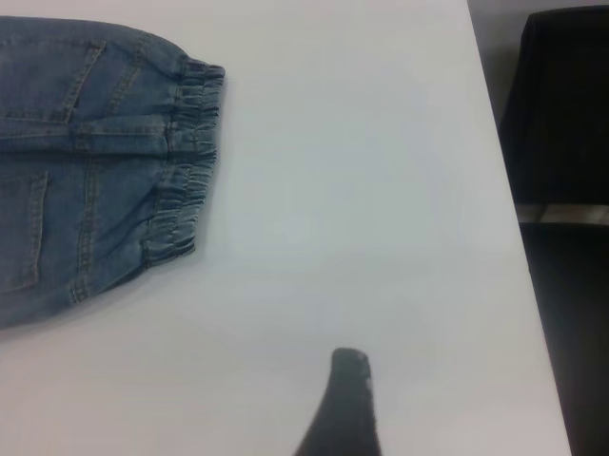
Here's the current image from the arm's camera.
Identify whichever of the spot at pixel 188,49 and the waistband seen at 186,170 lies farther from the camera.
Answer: the spot at pixel 188,49
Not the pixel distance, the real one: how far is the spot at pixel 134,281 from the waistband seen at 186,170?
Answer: 11.0 centimeters
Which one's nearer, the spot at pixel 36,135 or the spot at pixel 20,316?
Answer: the spot at pixel 20,316
